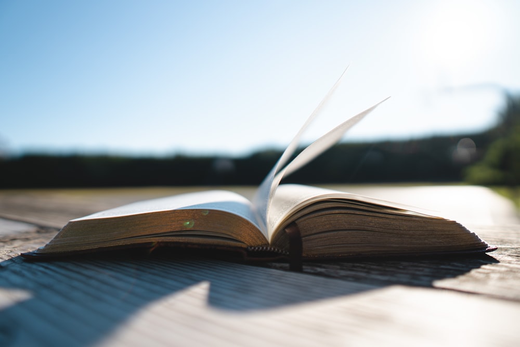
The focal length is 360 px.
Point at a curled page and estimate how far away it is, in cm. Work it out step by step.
Pixel: (287, 154)
Edges: (257, 222), (346, 68)
Size in the image = sqrt((346 - 257)**2 + (222 - 68)**2) = 178 px
Physical size ~ 11.0 cm
Distance from the camera = focal length * physical size / size in the image = 360 * 11.0 / 178 = 22.2 cm
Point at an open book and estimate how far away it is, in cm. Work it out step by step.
Pixel: (271, 218)
Edges: (23, 254), (485, 243)
Size in the image = sqrt((485 - 23)**2 + (254 - 243)**2) = 462 px
Physical size ~ 27.5 cm
Distance from the camera = focal length * physical size / size in the image = 360 * 27.5 / 462 = 21.4 cm
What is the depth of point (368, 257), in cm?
21.5
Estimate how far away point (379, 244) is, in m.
0.215
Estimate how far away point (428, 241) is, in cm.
21.5
